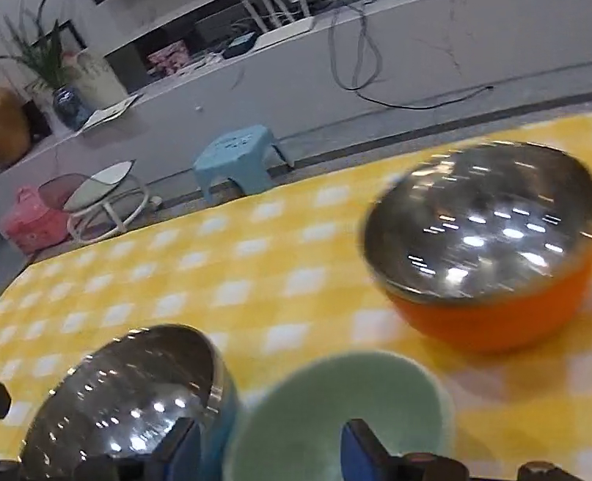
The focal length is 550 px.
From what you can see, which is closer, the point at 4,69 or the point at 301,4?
the point at 301,4

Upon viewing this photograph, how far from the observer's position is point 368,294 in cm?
33.9

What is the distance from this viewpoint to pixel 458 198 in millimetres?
283

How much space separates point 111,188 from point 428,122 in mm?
868

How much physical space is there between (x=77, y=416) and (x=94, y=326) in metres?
0.197

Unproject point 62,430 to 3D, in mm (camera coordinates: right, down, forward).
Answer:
(-122, 97, 257)

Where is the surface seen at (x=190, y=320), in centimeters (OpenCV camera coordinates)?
(-7.8, 5.8, 39.7)

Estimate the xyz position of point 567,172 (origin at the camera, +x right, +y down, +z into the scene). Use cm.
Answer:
(13.4, -3.6, 24.8)

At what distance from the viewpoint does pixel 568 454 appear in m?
0.200

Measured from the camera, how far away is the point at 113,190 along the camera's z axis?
147.9 cm

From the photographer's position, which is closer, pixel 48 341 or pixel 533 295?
pixel 533 295

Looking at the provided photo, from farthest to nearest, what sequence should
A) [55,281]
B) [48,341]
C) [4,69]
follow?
[4,69] > [55,281] > [48,341]

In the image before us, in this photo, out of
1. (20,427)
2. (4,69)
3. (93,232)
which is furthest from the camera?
(4,69)

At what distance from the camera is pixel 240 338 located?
0.358 meters

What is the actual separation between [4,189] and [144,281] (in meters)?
1.936

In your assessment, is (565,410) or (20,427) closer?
(565,410)

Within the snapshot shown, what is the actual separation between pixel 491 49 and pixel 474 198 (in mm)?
1277

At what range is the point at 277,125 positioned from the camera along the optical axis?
165.0 cm

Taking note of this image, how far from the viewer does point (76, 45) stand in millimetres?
1857

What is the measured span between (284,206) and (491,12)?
1148 millimetres

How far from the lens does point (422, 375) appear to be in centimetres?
20.4

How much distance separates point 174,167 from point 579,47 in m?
1.312

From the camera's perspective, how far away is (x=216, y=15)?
1.704m
